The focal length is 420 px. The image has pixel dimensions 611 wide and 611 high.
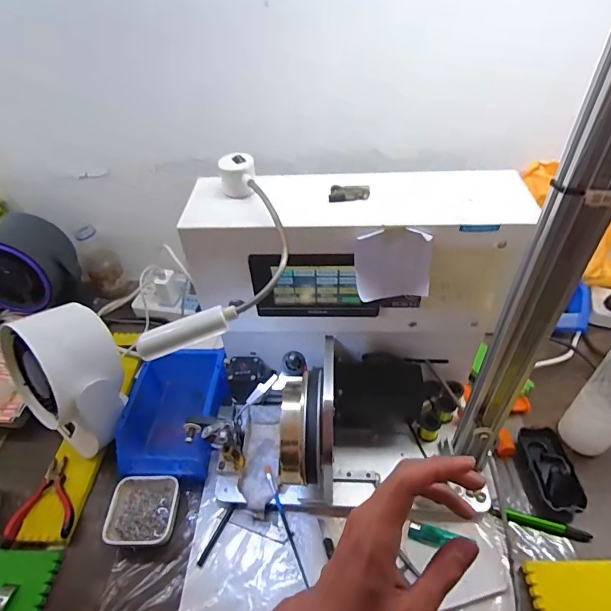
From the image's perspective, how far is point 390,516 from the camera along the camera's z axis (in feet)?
0.84

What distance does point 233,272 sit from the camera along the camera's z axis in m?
0.44

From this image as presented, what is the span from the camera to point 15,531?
0.54 m

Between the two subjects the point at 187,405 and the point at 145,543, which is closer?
the point at 145,543

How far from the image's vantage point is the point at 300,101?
66.5cm

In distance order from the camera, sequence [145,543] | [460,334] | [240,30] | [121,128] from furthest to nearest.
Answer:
1. [121,128]
2. [240,30]
3. [460,334]
4. [145,543]

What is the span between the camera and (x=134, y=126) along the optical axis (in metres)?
0.73

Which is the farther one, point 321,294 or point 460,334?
point 460,334

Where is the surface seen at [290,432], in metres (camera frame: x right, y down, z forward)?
(-0.015, 0.129, 0.423)

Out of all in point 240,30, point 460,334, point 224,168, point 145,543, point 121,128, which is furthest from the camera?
point 121,128

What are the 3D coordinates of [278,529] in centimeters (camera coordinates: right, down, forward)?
(-3.5, 28.5, 53.1)

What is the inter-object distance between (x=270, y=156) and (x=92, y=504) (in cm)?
58.9

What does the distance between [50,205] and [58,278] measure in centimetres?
15.3

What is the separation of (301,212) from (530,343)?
242 mm

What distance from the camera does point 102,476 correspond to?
0.61 m

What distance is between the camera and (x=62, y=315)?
1.887ft

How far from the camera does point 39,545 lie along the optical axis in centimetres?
52.8

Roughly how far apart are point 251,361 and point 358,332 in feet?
0.52

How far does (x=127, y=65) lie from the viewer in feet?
2.20

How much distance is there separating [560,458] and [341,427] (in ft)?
0.95

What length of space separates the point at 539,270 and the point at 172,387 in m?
0.58

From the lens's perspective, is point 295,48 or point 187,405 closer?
point 295,48

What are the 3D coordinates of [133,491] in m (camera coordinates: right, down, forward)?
(-0.232, 0.250, 0.558)
